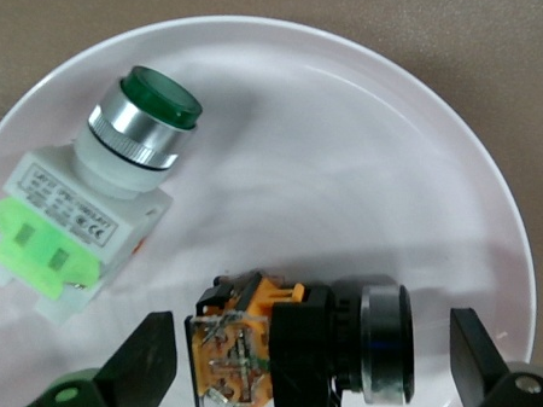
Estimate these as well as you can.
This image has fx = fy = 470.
Splitting the image with a vertical line between the green switch located at (87, 201) and the orange switch located at (298, 346), is the orange switch located at (298, 346) in the left or right part?
Answer:
Right
For someone opposite the camera, to bring the green switch located at (87, 201) closer to the orange switch located at (298, 346), should I say move it to your left or right?
Answer:
Left
